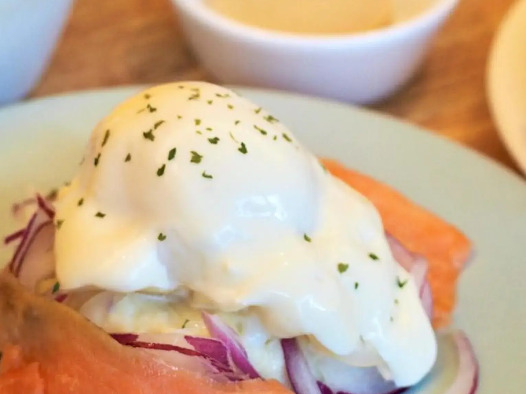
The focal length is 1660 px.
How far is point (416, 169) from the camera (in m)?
0.446
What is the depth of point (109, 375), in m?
0.368
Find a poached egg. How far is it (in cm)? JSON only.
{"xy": [232, 237], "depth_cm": 37.0}
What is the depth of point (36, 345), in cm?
37.8
